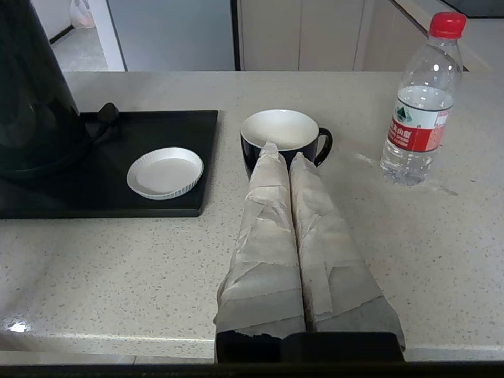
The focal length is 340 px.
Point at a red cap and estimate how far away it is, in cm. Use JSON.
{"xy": [447, 24], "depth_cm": 32.5}
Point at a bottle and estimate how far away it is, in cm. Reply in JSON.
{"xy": [431, 77], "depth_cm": 35.7}
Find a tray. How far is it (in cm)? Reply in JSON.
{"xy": [85, 192], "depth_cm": 44.5}
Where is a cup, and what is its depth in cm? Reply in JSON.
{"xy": [286, 127], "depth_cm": 42.3}
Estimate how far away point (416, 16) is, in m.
1.101
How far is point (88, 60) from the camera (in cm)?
317.1
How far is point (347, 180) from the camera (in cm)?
46.0
